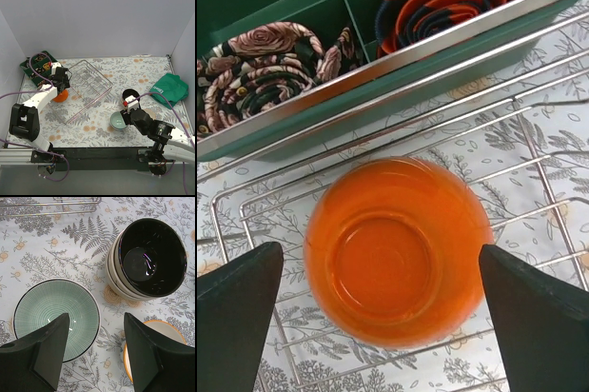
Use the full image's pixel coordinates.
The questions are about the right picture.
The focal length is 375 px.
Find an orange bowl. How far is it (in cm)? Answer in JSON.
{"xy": [396, 261], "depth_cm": 17.5}
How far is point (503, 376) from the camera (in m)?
0.250
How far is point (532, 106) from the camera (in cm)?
24.8
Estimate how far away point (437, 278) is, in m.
0.170
